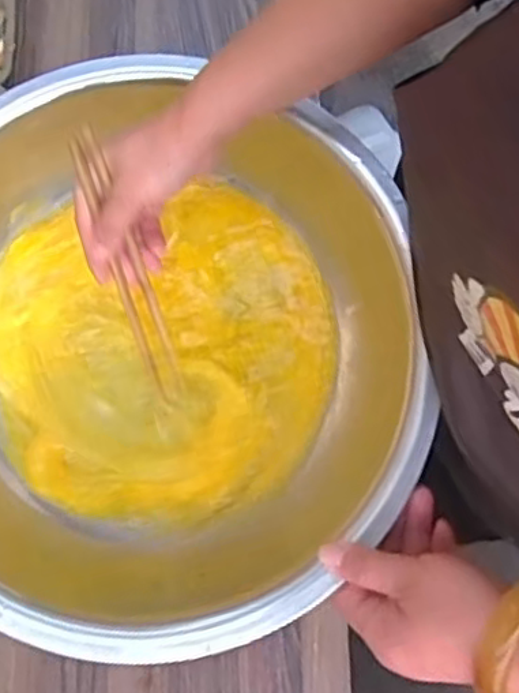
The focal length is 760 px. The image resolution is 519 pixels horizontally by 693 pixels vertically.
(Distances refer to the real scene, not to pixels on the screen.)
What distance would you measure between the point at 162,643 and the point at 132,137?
29.4 cm

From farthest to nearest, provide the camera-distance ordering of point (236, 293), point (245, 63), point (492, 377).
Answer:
point (236, 293)
point (245, 63)
point (492, 377)

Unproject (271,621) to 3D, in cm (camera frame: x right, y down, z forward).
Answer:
(0.4, 15.0, 47.6)

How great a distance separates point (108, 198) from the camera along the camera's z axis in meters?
0.481

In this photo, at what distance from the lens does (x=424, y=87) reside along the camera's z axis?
0.280 meters

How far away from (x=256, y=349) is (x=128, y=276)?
12.7cm

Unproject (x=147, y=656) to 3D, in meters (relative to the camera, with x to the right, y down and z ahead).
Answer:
(-0.065, 0.168, 0.467)

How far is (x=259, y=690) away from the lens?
0.582m

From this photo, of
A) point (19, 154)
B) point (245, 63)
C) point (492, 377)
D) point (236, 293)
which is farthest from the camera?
point (236, 293)

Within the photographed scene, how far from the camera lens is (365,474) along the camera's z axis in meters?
0.562

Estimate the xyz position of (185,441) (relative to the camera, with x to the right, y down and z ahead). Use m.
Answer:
(-0.056, 0.066, 0.588)

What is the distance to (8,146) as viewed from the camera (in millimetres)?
539

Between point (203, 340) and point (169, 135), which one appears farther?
point (203, 340)

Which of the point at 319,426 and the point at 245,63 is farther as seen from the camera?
the point at 319,426

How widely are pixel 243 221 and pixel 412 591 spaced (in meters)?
0.305

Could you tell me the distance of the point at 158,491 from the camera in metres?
0.581

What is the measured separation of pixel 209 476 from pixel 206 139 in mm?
252

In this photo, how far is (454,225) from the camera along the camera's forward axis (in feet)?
0.996

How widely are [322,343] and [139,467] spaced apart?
16.6 centimetres

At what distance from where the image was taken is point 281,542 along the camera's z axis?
55.0 centimetres

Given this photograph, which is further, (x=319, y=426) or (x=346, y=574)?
(x=319, y=426)

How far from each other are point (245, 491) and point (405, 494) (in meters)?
0.134

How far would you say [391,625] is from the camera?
44.6 centimetres
